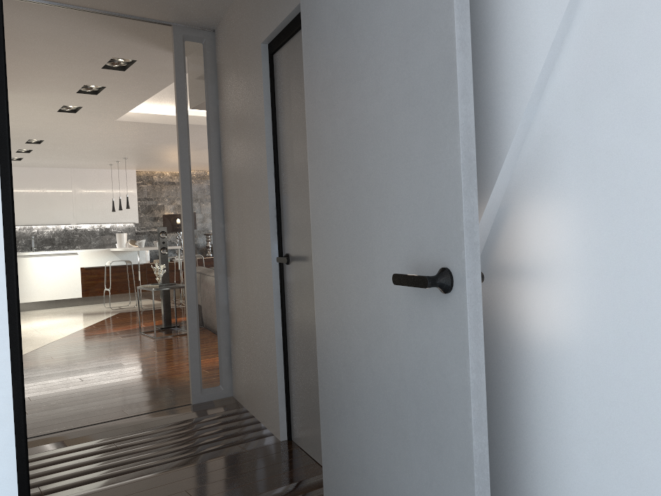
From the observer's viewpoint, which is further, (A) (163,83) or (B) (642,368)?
(A) (163,83)

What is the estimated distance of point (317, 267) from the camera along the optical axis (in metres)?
2.14

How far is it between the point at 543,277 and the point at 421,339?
341 mm

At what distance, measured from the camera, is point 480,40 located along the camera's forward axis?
1.44 metres

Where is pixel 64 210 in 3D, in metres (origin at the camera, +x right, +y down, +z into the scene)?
(-4.80, -0.68, 11.73)

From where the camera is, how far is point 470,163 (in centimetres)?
132

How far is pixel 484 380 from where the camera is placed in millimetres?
1333

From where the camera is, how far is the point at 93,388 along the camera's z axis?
4855 mm

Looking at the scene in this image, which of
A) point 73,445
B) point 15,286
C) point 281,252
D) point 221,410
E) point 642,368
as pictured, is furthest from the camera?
point 221,410

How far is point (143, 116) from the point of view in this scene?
7.52 meters

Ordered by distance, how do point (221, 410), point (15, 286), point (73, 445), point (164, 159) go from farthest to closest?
point (164, 159), point (221, 410), point (73, 445), point (15, 286)

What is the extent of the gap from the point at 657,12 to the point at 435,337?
82 centimetres

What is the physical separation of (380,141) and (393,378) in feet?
2.10

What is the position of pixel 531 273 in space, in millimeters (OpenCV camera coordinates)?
(461, 59, 1376)

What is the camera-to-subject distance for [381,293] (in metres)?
1.70

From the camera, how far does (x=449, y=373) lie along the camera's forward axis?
1.40 metres

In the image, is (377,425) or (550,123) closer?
(550,123)

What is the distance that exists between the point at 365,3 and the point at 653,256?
1.06 meters

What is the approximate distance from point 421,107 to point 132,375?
4.44m

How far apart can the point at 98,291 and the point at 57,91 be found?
252 inches

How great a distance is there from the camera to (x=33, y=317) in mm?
10119

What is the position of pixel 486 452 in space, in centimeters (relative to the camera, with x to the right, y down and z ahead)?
(34, 45, 134)

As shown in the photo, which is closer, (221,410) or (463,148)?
(463,148)
